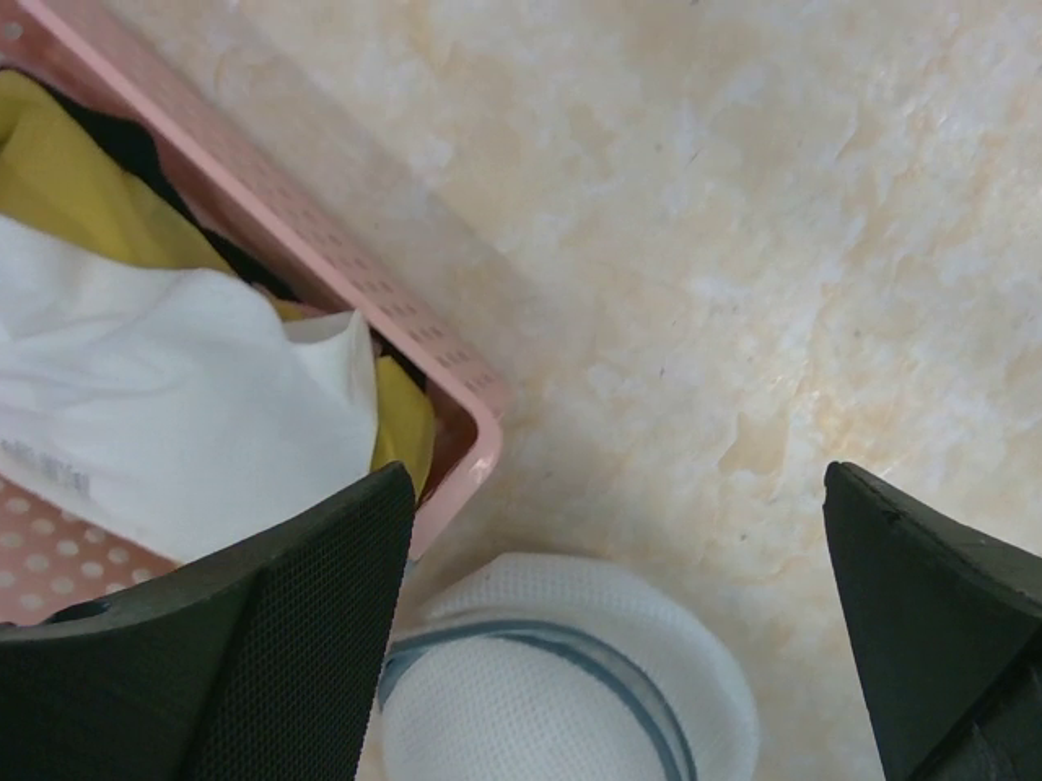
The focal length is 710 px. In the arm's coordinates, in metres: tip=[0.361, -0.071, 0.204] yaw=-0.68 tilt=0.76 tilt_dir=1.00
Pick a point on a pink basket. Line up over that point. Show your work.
Pink basket: at (20, 557)
Spot straight below the gripper: (660, 386)
Offset right in the picture ≈ -0.277 m
Offset up in the picture ≈ -0.072 m
Picture right, in the arm's axes = (cos(yaw), sin(yaw)) = (cos(-0.68), sin(-0.68)) = (0.778, -0.629)
Picture up, in the arm's axes = (-sin(yaw), cos(yaw)) = (0.629, 0.778)
Move = offset right × picture right + offset up × picture up = -0.277 × (0.778, -0.629) + (-0.072) × (0.629, 0.778) = (-0.261, 0.118) m
New position = tip + move = (0.361, -0.071) + (-0.261, 0.118) = (0.100, 0.047) m
Length of the move = √((-0.261)² + 0.118²) = 0.286 m
Lined up to begin with (within 0.02 m)? 0.286 ≥ 0.02, so no
